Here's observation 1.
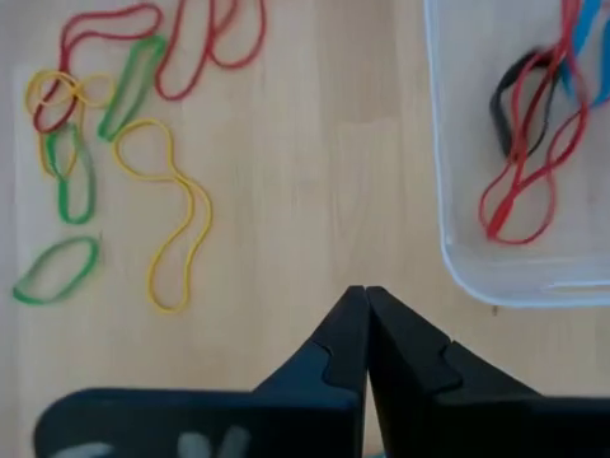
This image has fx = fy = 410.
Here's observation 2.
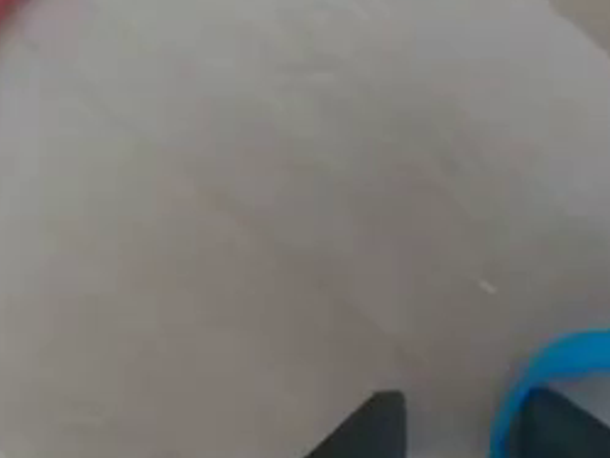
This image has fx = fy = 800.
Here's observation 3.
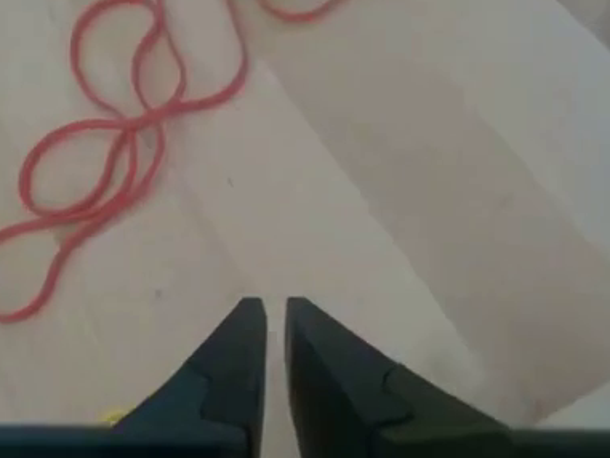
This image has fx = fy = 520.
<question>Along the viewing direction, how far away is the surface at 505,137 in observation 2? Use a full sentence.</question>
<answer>The camera is separated from the surface at 505,137 in observation 2 by 9.6 centimetres.</answer>
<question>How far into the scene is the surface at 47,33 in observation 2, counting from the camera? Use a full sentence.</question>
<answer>Looking through the camera, the surface at 47,33 in observation 2 is about 10.1 centimetres away.</answer>
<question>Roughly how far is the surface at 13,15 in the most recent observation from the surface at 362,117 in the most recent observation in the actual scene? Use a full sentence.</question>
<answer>The 3D distance between the surface at 13,15 in the most recent observation and the surface at 362,117 in the most recent observation comes to 14.7 centimetres.</answer>
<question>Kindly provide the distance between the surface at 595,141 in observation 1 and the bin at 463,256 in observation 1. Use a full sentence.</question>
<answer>Taking depth into account, the surface at 595,141 in observation 1 and the bin at 463,256 in observation 1 are 9.0 centimetres apart.</answer>
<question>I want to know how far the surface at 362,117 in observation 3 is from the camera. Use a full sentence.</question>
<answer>Relative to the camera, the surface at 362,117 in observation 3 sits at a depth of 17.9 centimetres.</answer>
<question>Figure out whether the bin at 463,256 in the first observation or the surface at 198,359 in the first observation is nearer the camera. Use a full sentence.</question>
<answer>Checking the surface at 198,359 in the first observation against the bin at 463,256 in the first observation, the one with less depth is the bin at 463,256 in the first observation.</answer>
